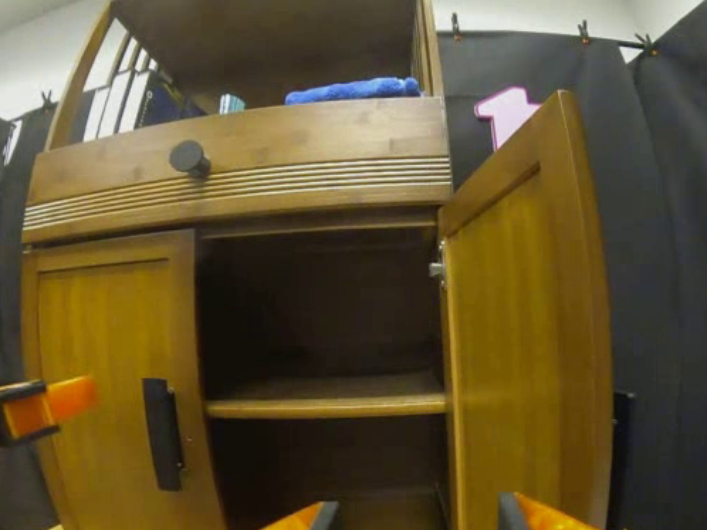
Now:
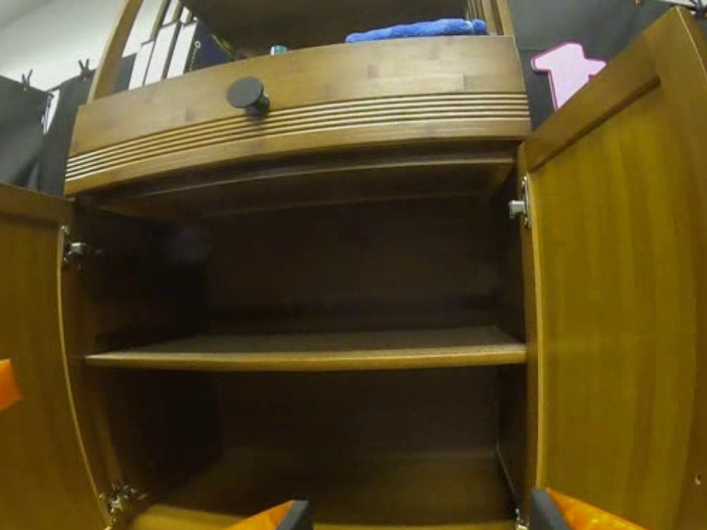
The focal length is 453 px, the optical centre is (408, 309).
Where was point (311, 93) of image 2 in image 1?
[248, 156]
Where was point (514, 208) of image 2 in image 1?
[434, 270]
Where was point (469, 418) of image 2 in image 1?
[405, 460]
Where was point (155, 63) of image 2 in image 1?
[109, 113]
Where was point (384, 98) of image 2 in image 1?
[314, 163]
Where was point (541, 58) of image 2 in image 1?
[485, 105]
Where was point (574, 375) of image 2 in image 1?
[481, 424]
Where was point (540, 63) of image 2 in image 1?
[483, 109]
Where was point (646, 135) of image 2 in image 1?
[529, 214]
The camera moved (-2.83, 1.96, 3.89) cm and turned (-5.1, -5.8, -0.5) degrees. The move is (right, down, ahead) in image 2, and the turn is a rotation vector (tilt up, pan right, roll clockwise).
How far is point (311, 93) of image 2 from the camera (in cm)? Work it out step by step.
Same point in image 1: (248, 156)
Lens distortion: too large to triangulate
Depth by eye: about 42.8 cm
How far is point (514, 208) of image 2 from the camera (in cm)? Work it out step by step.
Same point in image 1: (434, 270)
Lens distortion: too large to triangulate
Depth by eye: about 42.4 cm
